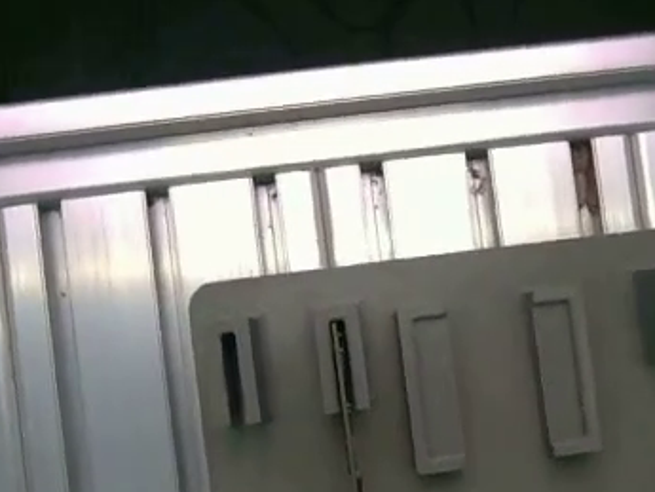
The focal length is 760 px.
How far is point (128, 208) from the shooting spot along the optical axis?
28.4cm

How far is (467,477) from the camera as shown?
26.0cm

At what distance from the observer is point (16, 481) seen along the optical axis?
0.27 meters

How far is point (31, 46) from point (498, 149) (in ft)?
3.42

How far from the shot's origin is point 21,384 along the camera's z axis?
0.28 metres

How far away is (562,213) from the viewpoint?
278mm

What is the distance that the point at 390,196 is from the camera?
11.08 inches

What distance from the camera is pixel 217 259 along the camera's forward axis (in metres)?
0.28

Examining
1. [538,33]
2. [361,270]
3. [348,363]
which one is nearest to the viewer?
[348,363]

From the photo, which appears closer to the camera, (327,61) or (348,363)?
(348,363)

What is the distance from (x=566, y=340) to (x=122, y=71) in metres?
1.02

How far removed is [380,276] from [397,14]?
958mm

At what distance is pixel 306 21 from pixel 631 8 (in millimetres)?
493

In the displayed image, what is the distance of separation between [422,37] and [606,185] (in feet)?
3.00

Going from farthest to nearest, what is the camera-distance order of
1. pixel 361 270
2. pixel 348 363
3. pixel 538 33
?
pixel 538 33, pixel 361 270, pixel 348 363

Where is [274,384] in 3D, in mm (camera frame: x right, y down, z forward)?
(-19, 49, 266)

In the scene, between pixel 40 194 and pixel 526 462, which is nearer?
pixel 526 462

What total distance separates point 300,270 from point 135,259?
61 mm

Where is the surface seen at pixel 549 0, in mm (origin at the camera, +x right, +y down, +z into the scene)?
(337, -369, 1151)

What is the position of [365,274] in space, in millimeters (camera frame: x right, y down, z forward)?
(14, 10, 270)

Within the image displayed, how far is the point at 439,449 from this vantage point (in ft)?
0.83

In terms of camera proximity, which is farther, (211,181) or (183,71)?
(183,71)

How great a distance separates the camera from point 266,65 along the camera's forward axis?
1149mm
